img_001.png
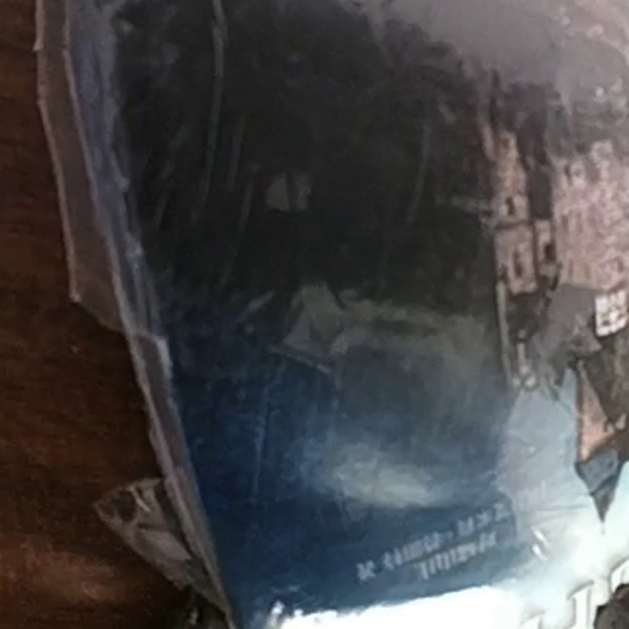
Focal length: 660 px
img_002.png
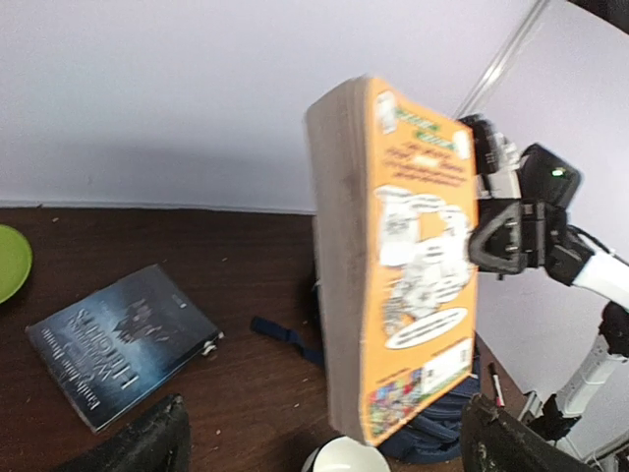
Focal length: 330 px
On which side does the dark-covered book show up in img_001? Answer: Right
